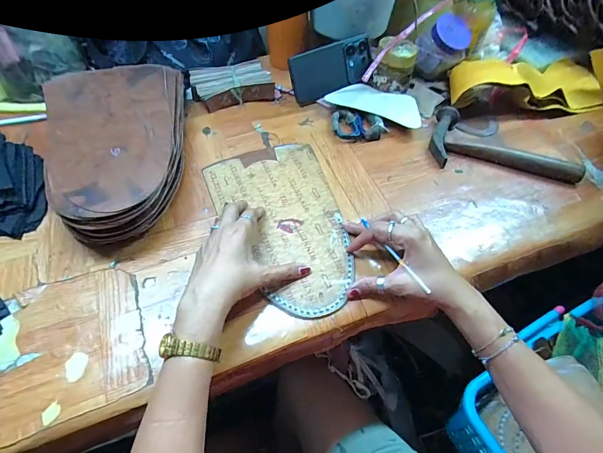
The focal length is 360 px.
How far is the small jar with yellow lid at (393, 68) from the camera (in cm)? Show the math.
Edges: (394, 37), (381, 91)
Actual size parallel to the image plane ≈ 9.6 cm
Size in the image = sqrt((394 - 381)^2 + (91 - 37)^2) = 56 px
Depth = focal length * actual size / size in the image = 360 * 9.6 / 56 = 61.7 cm
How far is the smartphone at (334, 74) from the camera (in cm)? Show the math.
Edges: (291, 84), (371, 57)
Actual size parallel to the image plane ≈ 14.5 cm
Size in the image = sqrt((371 - 291)^2 + (84 - 57)^2) = 84 px
Depth = focal length * actual size / size in the image = 360 * 14.5 / 84 = 62.1 cm
